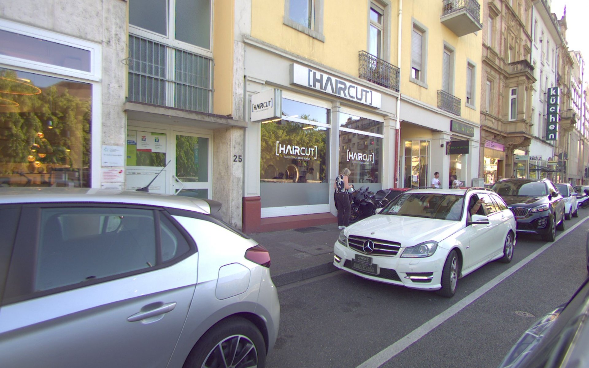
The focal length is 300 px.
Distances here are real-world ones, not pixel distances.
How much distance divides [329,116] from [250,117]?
3115 mm

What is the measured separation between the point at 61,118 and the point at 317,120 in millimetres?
7750

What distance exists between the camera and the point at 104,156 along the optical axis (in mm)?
5258

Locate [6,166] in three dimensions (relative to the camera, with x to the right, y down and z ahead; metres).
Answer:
(-9.00, -0.43, 9.67)

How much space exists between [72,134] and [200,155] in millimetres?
3297

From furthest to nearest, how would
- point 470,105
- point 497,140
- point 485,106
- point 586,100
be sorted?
1. point 586,100
2. point 497,140
3. point 485,106
4. point 470,105

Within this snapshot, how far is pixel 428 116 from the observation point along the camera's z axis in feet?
43.0

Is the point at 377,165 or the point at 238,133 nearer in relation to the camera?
the point at 238,133

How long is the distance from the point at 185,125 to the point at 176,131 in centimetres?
24

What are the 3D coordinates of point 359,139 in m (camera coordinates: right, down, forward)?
(3.20, -1.82, 14.17)

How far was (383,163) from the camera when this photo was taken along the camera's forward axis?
11.4 metres

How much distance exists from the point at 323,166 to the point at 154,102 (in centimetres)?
510

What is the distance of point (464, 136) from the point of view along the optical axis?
16366 millimetres

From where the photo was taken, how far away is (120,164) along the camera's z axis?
5467 millimetres

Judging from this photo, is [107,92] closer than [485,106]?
Yes

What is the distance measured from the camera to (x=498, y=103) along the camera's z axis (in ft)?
63.0

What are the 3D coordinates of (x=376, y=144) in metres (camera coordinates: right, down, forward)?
(3.20, -1.30, 11.37)

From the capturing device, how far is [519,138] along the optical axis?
65.4 ft

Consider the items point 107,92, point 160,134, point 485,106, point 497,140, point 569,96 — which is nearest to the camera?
point 107,92

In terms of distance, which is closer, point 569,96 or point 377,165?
point 377,165

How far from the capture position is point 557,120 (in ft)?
92.0

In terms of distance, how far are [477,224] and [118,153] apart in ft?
20.1

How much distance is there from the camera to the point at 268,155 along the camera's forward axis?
45.8 ft
